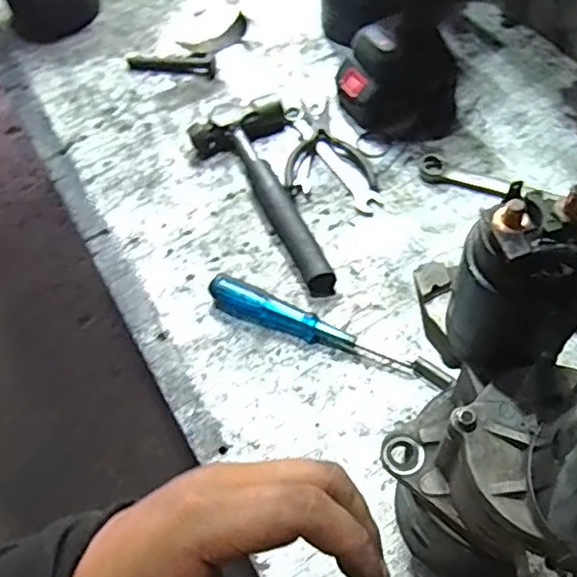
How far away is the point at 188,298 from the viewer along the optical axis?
1.913 ft

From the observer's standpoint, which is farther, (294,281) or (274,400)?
(294,281)

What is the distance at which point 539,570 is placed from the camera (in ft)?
0.846

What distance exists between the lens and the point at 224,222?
627mm

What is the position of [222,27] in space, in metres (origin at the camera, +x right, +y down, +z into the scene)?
(-0.082, -0.328, 0.796)

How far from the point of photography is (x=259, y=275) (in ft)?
1.939

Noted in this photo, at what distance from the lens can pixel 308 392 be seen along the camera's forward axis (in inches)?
20.41

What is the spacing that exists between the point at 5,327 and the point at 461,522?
1531mm

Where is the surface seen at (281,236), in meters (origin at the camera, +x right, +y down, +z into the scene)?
(-0.007, -0.050, 0.603)

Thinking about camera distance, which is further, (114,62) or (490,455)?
(114,62)

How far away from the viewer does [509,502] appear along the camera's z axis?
10.25 inches

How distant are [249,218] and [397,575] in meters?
0.365

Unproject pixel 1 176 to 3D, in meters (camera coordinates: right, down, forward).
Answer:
(-0.819, -0.316, 1.822)

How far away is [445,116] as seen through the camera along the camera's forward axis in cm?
67.9

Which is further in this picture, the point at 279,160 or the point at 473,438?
the point at 279,160

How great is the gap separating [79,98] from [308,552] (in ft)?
1.896

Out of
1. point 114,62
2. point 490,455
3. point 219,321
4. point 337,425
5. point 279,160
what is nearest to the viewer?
point 490,455

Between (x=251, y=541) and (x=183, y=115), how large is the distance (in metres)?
0.596

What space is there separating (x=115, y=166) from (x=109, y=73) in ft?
0.483

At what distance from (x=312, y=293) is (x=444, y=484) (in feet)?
0.881

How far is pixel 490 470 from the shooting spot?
0.270 m

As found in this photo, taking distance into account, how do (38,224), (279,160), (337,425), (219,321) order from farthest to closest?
(38,224) > (279,160) > (219,321) > (337,425)

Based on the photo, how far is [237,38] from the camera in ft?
2.549
